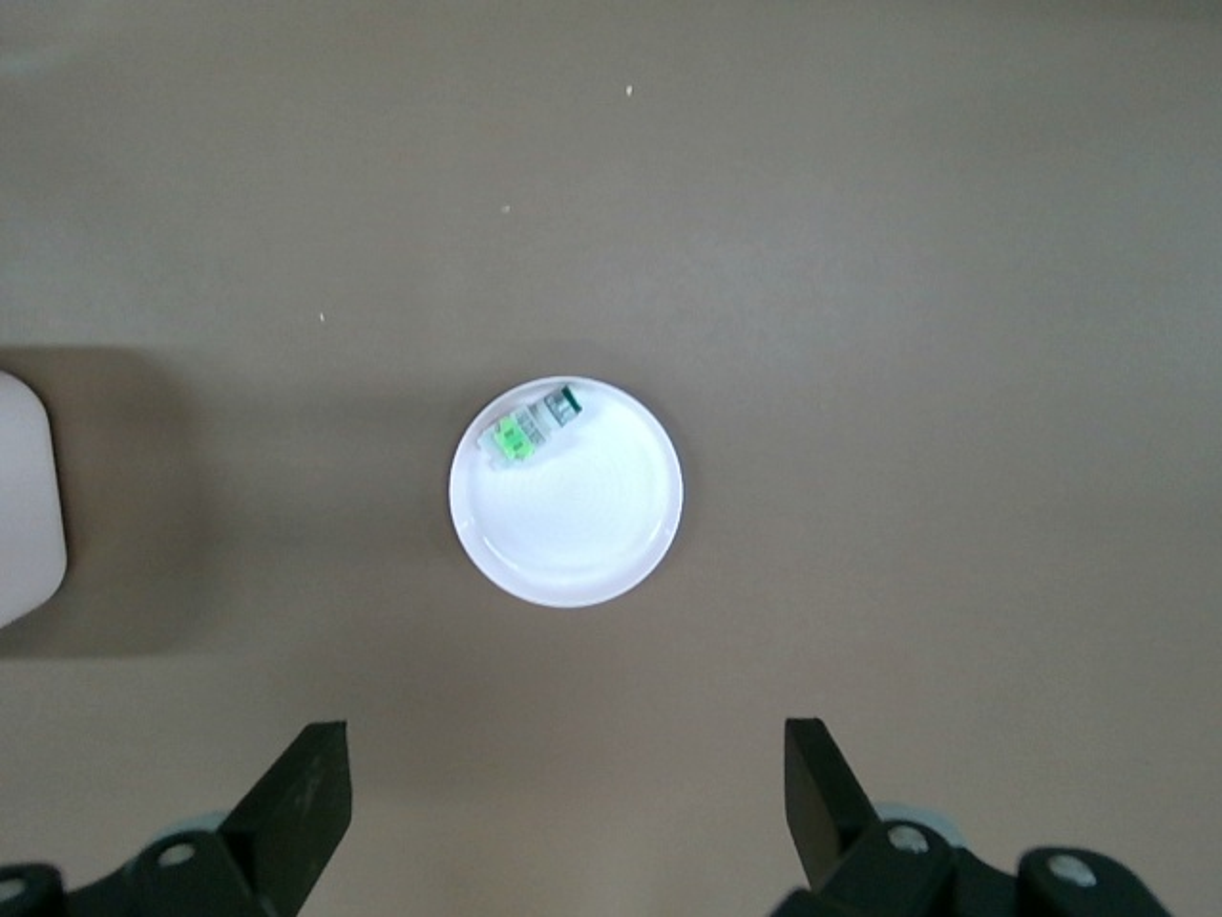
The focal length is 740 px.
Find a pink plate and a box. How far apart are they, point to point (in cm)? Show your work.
Pink plate: at (573, 526), depth ≈ 60.6 cm
Box: at (23, 503), depth ≈ 54.0 cm
Gap across the image ≈ 40.3 cm
Depth gap = 60.6 − 54.0 = 6.6 cm
Straight-line distance = √(gap across the image² + depth gap²) = √(40.3² + 6.6²) = 40.8 cm
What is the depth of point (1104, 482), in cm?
60.7
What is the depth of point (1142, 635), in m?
0.628
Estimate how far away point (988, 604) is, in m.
0.622
